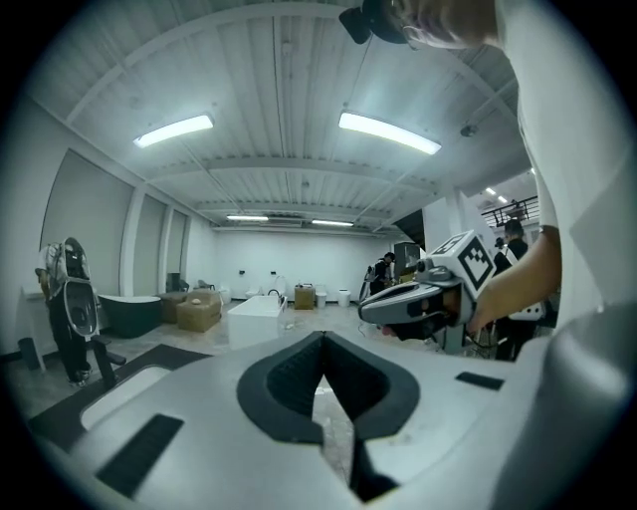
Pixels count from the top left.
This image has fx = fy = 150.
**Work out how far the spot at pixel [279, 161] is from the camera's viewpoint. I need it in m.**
2.051

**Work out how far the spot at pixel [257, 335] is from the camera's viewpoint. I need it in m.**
1.854

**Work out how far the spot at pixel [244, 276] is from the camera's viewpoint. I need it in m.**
4.901

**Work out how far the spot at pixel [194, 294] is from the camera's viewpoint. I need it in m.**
2.496

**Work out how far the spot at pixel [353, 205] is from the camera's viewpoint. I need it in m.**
3.911

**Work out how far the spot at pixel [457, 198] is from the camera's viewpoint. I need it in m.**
2.007

